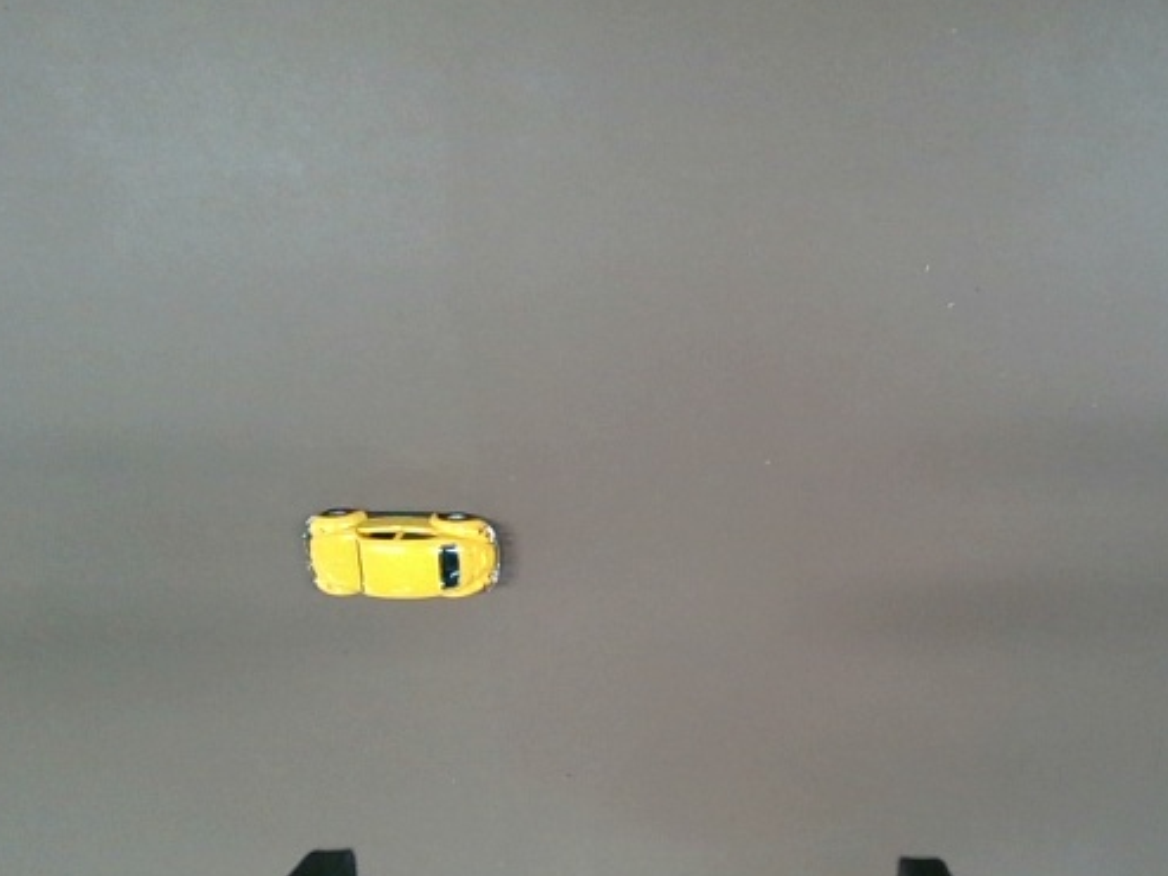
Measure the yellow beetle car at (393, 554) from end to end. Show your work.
Physical span: about 10.7 cm
Opposite edges: (309, 554), (498, 554)
Span in the image = 498 - 309 = 189 px
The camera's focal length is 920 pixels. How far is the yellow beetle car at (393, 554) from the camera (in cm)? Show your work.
Distance from the camera = focal length * physical span / span in the image = 920 * 10.7 / 189 = 52.1 cm
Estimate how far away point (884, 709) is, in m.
0.56
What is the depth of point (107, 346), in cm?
50.2
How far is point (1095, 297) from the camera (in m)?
0.48
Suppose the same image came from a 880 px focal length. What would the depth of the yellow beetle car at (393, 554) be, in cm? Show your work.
Distance from the camera = focal length * physical span / span in the image = 880 * 10.7 / 189 = 49.8 cm
